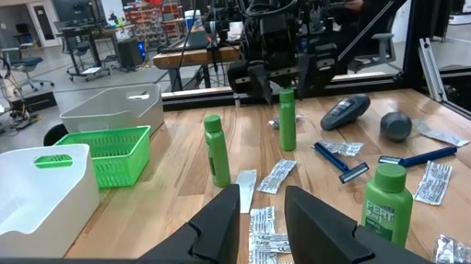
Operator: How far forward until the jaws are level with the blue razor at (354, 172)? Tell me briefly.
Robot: Around 10.3 inches forward.
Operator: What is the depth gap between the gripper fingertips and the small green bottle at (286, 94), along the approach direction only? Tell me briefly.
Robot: 14.1 inches more.
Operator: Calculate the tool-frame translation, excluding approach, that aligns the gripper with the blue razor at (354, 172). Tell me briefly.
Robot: Shift 5.7 inches right and 4.1 inches down.
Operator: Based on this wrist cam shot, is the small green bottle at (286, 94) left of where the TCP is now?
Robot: No.
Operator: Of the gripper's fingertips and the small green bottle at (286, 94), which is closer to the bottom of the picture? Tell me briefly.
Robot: The gripper's fingertips are closer to the bottom edge than the small green bottle at (286, 94).
